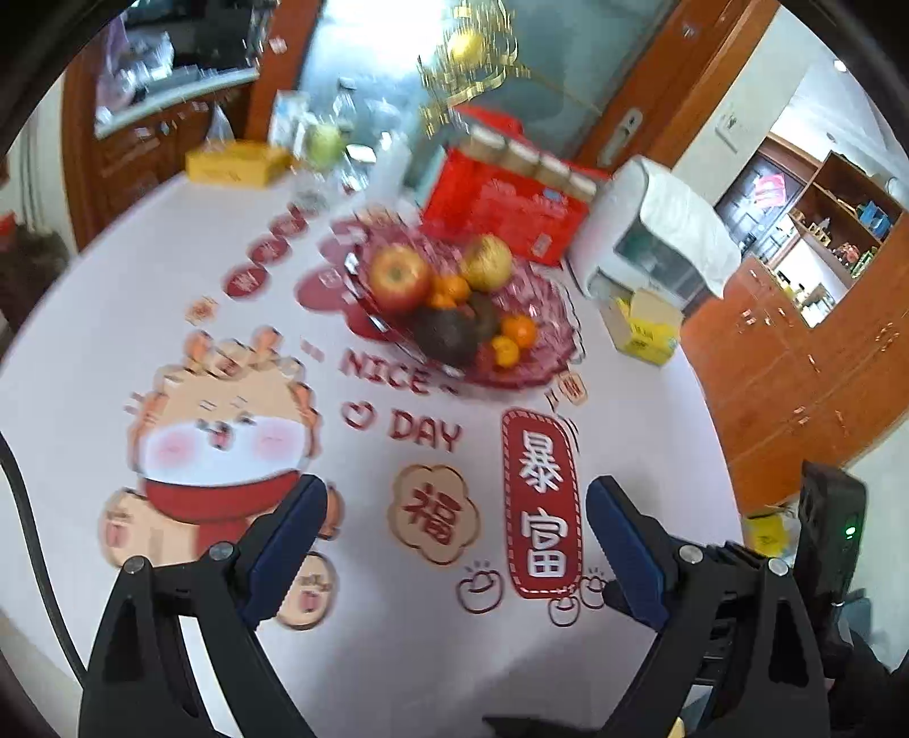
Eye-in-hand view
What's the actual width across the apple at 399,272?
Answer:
around 0.062 metres
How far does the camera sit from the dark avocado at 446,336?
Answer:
around 0.317 metres
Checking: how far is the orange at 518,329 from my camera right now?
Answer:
around 0.394 metres
